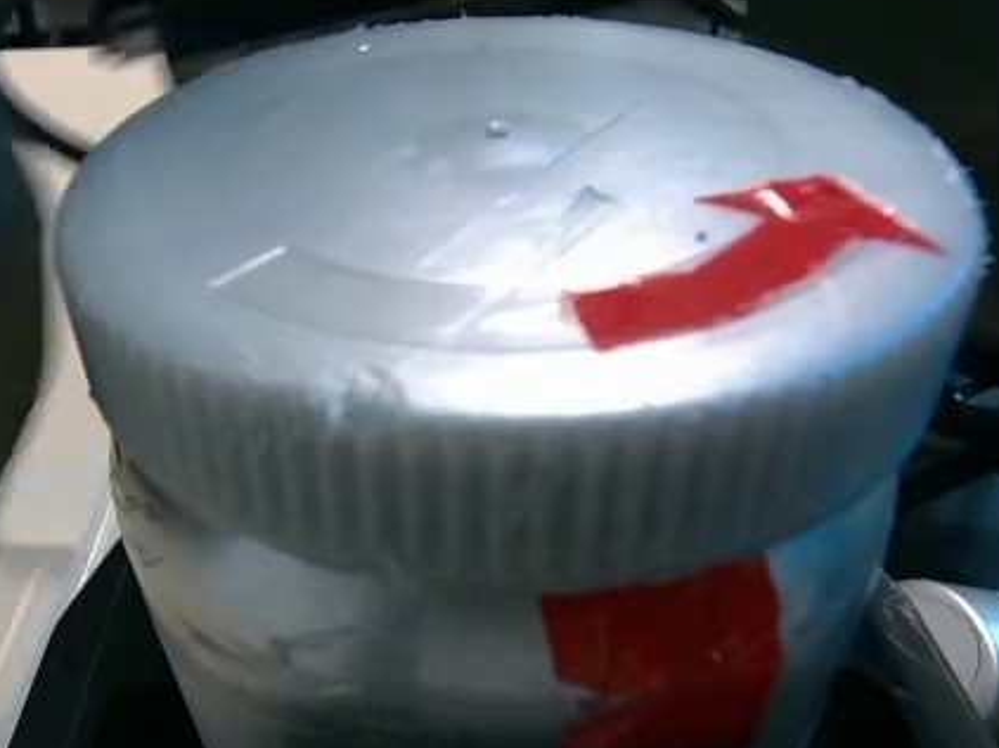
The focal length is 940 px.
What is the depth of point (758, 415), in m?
0.050
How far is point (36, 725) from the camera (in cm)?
8.2
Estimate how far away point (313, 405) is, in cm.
5.0
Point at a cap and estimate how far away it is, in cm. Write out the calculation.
Position in the image: (557, 304)
Edge pixels: (69, 304), (969, 304)
Size in the image = 969 - 69 = 900 px
True size ~ 5.4 cm
Depth = focal length * true size / size in the image = 940 * 5.4 / 900 = 5.6 cm
